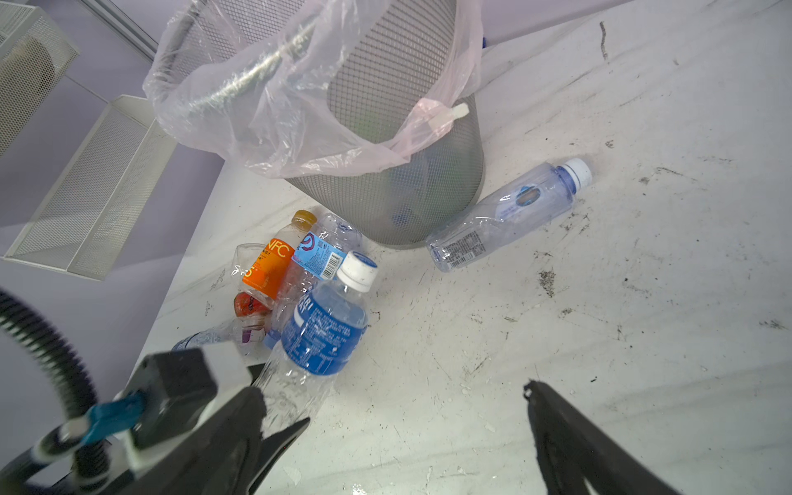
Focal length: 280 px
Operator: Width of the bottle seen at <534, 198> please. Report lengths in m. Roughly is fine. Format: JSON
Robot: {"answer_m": 0.06}
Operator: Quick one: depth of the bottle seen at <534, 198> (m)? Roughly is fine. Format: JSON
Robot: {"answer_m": 0.29}
